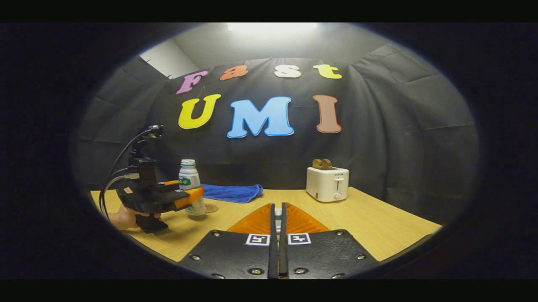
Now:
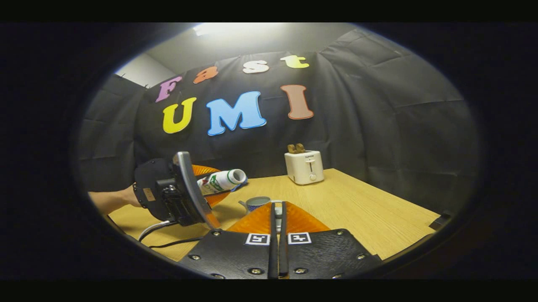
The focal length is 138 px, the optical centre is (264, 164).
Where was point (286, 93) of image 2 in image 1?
[317, 104]
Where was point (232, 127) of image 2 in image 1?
[255, 132]
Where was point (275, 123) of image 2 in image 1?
[302, 134]
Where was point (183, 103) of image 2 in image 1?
[205, 99]
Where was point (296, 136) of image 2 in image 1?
[322, 150]
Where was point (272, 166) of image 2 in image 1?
[291, 179]
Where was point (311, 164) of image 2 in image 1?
[338, 182]
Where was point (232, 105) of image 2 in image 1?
[259, 109]
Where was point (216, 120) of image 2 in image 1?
[239, 122]
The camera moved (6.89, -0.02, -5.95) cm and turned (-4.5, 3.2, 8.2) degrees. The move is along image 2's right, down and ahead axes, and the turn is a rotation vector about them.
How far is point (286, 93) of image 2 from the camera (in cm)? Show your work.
In image 1: (317, 104)
Lens distortion: too large to triangulate
Depth ≈ 73.1 cm
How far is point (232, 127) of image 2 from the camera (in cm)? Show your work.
In image 1: (255, 132)
Lens distortion: too large to triangulate
Depth ≈ 80.0 cm
